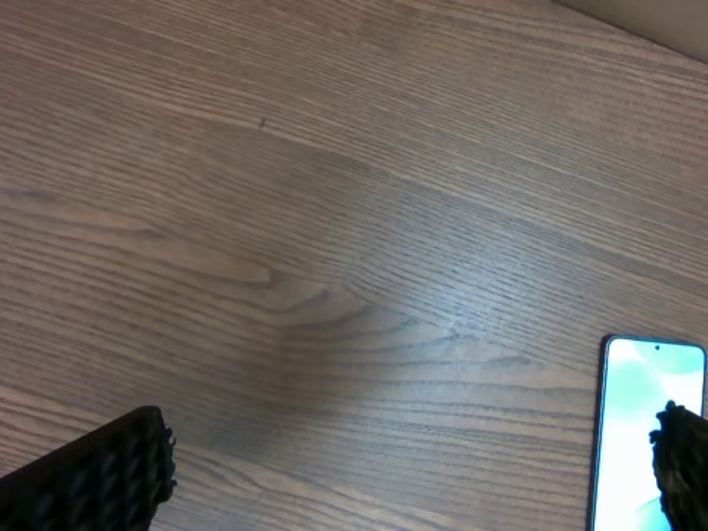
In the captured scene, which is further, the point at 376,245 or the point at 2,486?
the point at 376,245

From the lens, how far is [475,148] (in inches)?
13.15

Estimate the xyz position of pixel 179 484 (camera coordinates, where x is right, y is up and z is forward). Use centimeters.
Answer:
(-11.1, -14.0, 31.7)

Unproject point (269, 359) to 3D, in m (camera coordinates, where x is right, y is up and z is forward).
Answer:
(-0.055, -0.062, 0.323)

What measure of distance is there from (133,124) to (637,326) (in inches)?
14.82

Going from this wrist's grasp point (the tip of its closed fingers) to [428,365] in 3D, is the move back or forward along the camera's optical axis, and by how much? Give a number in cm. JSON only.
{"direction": "forward", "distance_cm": 22.8}

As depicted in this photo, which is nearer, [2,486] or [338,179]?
[2,486]

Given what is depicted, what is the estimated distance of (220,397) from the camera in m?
0.321

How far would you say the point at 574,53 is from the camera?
1.113ft

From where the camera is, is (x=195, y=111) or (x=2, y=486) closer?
(x=2, y=486)

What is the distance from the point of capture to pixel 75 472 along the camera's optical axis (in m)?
0.074

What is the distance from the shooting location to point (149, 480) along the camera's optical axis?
0.093 m

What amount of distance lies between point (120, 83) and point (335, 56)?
14.5cm

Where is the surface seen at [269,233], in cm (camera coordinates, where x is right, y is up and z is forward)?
(-5.6, 2.1, 32.9)

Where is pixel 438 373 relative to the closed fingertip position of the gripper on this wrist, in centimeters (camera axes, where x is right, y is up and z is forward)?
(5.0, -4.0, 22.8)

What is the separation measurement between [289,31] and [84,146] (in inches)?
6.19

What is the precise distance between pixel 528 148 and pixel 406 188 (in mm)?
94

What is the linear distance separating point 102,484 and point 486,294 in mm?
280

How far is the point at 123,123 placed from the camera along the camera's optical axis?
33.4 centimetres

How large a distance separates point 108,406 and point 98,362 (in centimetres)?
2.9

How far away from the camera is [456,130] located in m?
0.335

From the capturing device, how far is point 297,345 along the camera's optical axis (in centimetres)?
32.4

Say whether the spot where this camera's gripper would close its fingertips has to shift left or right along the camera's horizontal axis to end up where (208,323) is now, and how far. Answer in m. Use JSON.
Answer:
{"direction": "left", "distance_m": 0.103}

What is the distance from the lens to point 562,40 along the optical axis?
1.115 feet

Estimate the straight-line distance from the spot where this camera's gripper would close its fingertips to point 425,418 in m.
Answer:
0.240
